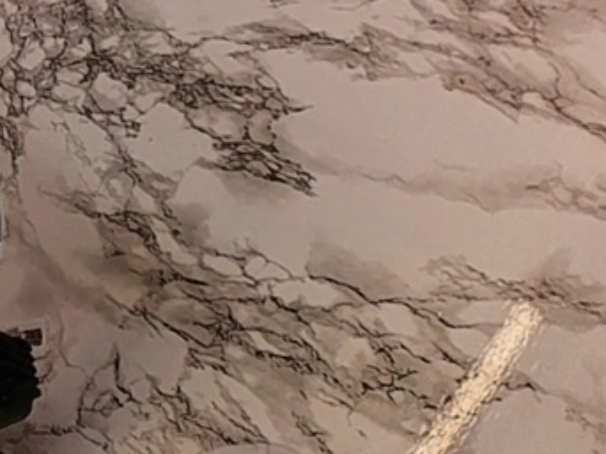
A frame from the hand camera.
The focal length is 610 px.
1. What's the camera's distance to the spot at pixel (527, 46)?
343 millimetres
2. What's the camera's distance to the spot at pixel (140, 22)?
415 millimetres
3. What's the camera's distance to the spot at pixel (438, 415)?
266 millimetres
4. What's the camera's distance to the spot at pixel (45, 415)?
296 millimetres
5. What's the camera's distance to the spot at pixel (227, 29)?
394 millimetres
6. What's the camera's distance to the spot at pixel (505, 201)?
305 millimetres
